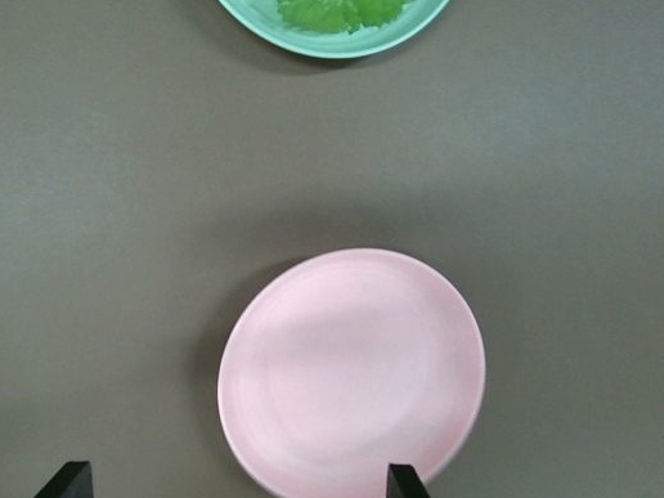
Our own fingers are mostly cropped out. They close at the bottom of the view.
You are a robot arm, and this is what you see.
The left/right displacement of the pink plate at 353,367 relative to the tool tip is 0.074 m right.
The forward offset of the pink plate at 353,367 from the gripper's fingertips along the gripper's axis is 0.223 m.
